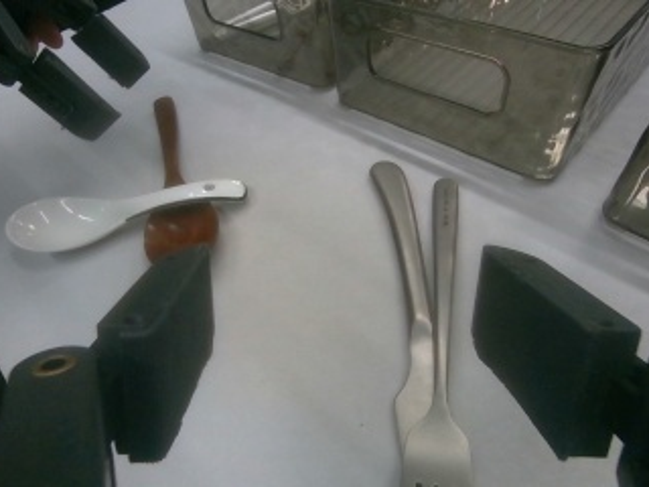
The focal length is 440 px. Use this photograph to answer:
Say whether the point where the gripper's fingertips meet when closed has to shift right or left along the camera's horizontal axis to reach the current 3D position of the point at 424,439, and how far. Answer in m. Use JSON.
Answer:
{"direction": "right", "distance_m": 0.033}

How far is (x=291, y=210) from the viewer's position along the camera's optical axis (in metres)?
0.25

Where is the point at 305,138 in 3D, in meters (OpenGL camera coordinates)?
(-0.013, 0.068, -0.288)

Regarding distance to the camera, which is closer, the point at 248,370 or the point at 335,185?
the point at 248,370

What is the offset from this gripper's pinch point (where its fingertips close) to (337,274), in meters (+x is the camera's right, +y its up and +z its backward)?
(0.003, -0.009, -0.106)

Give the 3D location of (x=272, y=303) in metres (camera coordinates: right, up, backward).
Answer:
(-0.025, -0.029, -0.212)

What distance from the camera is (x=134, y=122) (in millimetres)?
324

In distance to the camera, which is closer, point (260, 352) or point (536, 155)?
point (260, 352)

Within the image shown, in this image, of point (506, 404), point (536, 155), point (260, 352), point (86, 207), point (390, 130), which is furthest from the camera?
point (390, 130)

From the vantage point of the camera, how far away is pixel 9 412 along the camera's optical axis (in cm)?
5.4

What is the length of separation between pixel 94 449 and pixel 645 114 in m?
0.32

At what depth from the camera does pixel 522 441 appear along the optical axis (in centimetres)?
16.4

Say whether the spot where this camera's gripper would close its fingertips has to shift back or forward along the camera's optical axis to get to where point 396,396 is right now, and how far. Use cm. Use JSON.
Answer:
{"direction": "forward", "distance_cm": 6.3}

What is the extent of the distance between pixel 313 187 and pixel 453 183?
0.08m

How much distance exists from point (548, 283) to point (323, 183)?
0.620 ft

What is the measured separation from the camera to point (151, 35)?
41.3 cm

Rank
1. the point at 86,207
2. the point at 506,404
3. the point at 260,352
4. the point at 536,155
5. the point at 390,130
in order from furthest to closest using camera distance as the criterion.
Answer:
the point at 390,130, the point at 86,207, the point at 536,155, the point at 260,352, the point at 506,404

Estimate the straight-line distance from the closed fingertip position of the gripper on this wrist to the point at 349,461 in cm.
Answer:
9.2

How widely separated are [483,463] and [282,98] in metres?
0.26

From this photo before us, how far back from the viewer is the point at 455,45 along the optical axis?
218mm

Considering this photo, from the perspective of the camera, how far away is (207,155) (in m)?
0.29

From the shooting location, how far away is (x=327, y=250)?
0.751ft

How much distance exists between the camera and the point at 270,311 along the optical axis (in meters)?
0.21

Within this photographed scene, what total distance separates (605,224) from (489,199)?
5.4cm

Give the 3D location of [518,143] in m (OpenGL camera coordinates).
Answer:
(0.100, 0.052, -0.231)

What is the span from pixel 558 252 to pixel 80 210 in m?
0.26
